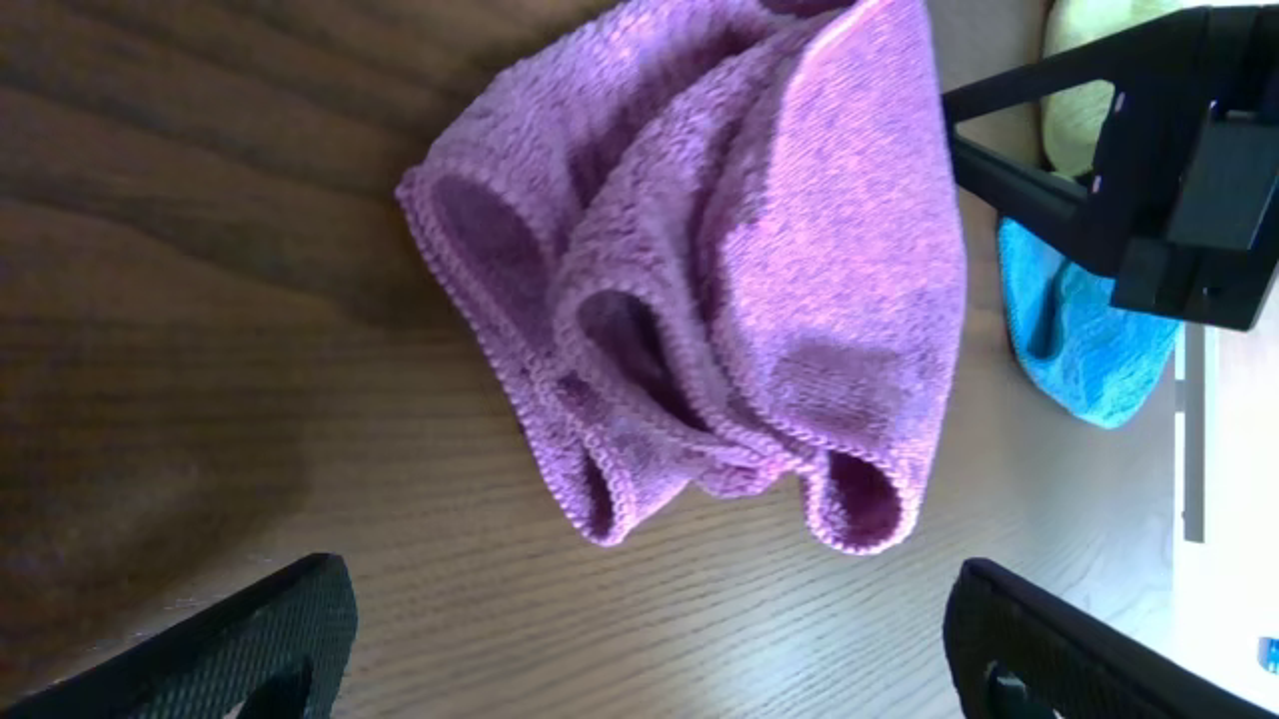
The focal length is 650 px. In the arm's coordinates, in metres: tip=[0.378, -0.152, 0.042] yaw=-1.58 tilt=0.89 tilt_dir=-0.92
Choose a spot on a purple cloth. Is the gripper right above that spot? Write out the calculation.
Purple cloth: pixel (676, 200)
Where the gripper would land: (455, 530)
Offset right in the picture ≈ 0.021 m
Offset up in the picture ≈ 0.065 m
Picture right, in the arm's axes = (cos(yaw), sin(yaw)) = (cos(-1.58), sin(-1.58)) = (-0.009, -1.000)
Picture up, in the arm's axes = (-sin(yaw), cos(yaw)) = (1.000, -0.009)
Move = offset right × picture right + offset up × picture up = 0.021 × (-0.009, -1.000) + 0.065 × (1.000, -0.009) = (0.065, -0.022) m
Goal = tip + move = (0.378, -0.152) + (0.065, -0.022) = (0.443, -0.174) m
Distance to move = √(0.065² + (-0.022)²) = 0.069 m
Lined up (within 0.02 m)? 0.069 ≥ 0.02, so no
